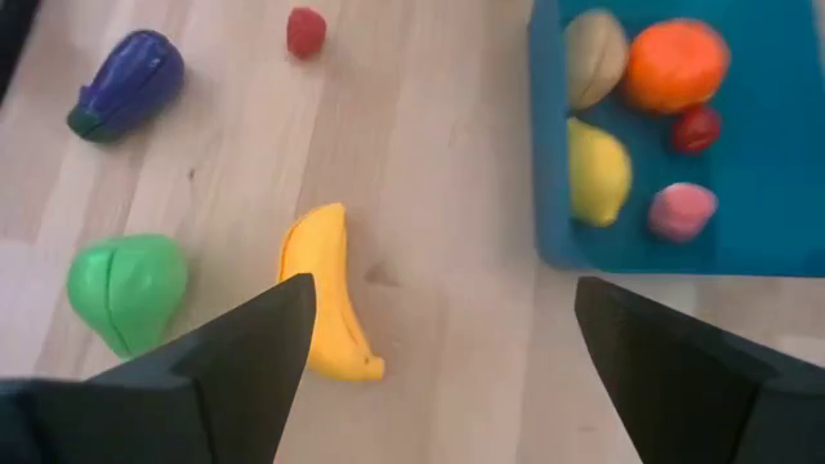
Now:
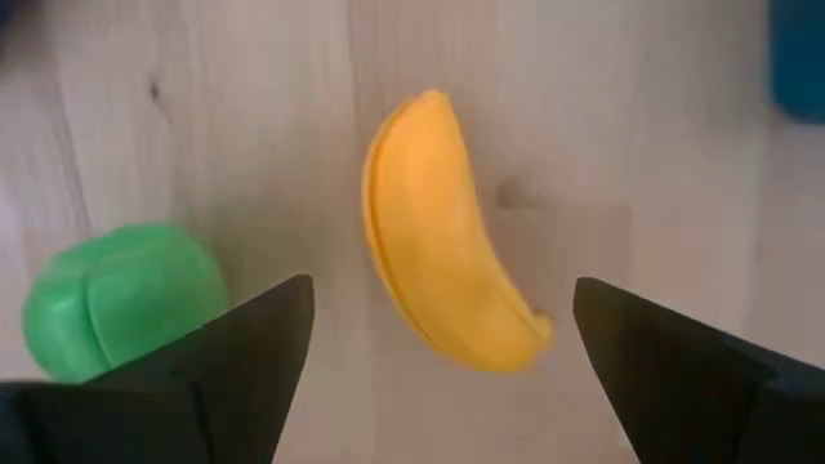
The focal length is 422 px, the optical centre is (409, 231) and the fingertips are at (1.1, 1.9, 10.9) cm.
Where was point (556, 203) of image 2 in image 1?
[404, 285]
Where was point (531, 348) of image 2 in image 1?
[368, 374]
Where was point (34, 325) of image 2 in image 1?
[76, 270]
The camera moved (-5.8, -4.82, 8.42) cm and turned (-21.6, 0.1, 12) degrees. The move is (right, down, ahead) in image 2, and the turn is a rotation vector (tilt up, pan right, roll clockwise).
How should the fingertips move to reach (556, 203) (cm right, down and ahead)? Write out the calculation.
Match in image 1: (404, 285)
Lens distortion: small
Corrected for the turn = (404, 285) rotated by (21.6, -0.1, -12) degrees = (398, 125)
Disparity in x = 398 - 556 = -158 px
Pixels from centre = 398 - 409 = -11 px
Depth = (focal length · move right - pixels from centre · move ahead) / disparity = (422 · (-5.8) - (-11) · 8.42) / (-158) = (-2447.6 - (-92.62)) / (-158) = -2354.98 / (-158) = 14.9 cm
Right of the camera = (x - centre x) · depth / focal length = (556 - 409) · 14.9 / 422 = 5.2 cm
Down from the camera = (y - centre y) · depth / focal length = (203 - 231) · 14.9 / 422 = -1.0 cm
From the fingertips = (right, down, depth) - fingertips = (5.2, -1.0, 14.9) - (1.1, 1.9, 10.9) = (4.1, -2.9, 4.0) cm
Between the fingers? no
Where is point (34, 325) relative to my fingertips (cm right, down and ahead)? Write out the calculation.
Match in image 1: (76, 270)
Lens distortion: small
Corrected for the turn = (76, 270) rotated by (21.6, -0.1, -12) degrees = (72, 180)
Disparity in y = 180 - 325 = -145 px
Pixels from centre = 180 - 231 = -51 px
Depth = (focal length · move down - pixels from centre · move ahead) / disparity = (422 · (-4.82) - (-51) · 8.42) / (-145) = (-2034.04 - (-429.42)) / (-145) = -1604.62 / (-145) = 11.1 cm
Right of the camera = (x - centre x) · depth / focal length = (34 - 409) · 11.1 / 422 = -9.9 cm
Down from the camera = (y - centre y) · depth / focal length = (325 - 231) · 11.1 / 422 = 2.5 cm
From the fingertips = (right, down, depth) - fingertips = (-9.9, 2.5, 11.1) - (1.1, 1.9, 10.9) = (-11.0, 0.6, 0.2) cm
Between the fingers? no
